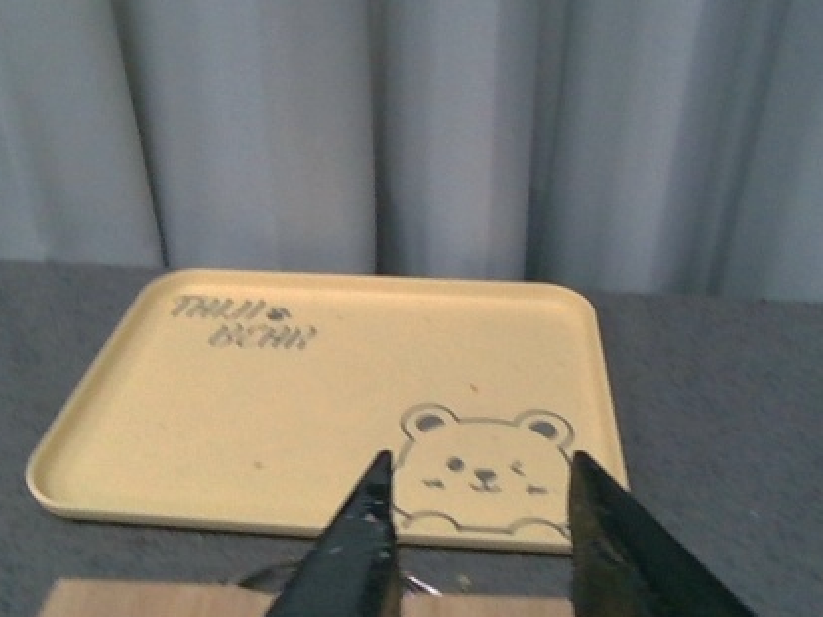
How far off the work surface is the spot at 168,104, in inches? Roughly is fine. Its height is 5 inches.
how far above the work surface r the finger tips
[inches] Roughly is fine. The drop is 9 inches.
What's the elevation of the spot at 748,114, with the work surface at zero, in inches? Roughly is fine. It's 5 inches up.
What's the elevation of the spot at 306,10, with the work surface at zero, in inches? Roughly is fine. It's 8 inches up.
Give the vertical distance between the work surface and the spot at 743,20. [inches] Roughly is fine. Its height is 8 inches.
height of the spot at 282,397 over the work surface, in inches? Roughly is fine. It's 0 inches up.
